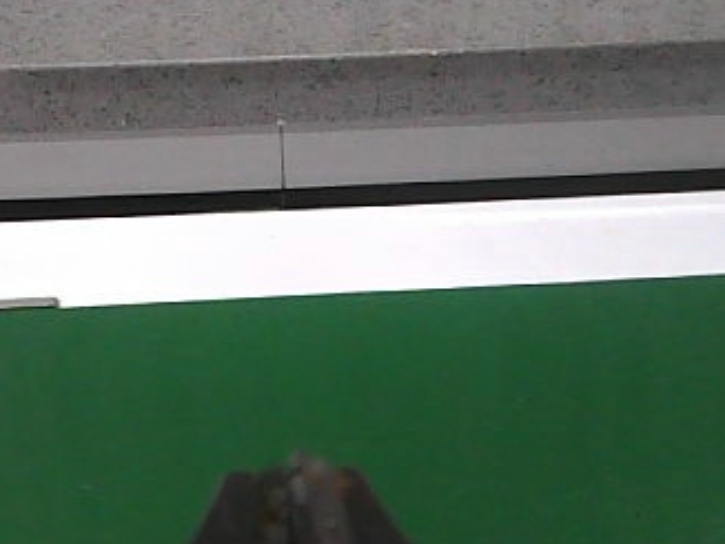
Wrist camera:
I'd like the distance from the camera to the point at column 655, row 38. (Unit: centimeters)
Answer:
58.0 cm
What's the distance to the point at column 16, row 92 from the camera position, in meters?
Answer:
0.562 m
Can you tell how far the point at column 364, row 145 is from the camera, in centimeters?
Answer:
60.5 cm
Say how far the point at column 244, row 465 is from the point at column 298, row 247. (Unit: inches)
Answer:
9.2 in
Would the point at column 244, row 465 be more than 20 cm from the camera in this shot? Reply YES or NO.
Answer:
YES
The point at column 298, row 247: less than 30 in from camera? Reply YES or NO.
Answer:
YES
